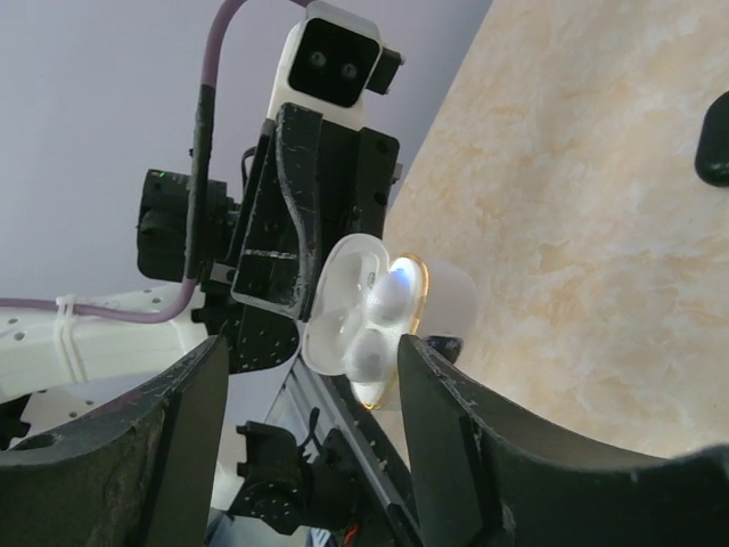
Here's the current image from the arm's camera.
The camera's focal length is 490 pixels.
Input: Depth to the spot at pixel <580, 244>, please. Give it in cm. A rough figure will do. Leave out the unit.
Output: 41
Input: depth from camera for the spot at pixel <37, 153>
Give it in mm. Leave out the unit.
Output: 597
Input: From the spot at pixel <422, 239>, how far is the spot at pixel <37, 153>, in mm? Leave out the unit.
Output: 503
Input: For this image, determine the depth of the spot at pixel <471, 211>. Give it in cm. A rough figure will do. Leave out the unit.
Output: 56
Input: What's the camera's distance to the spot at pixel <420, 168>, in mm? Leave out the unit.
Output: 691
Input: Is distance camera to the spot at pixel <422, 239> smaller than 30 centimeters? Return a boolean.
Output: False
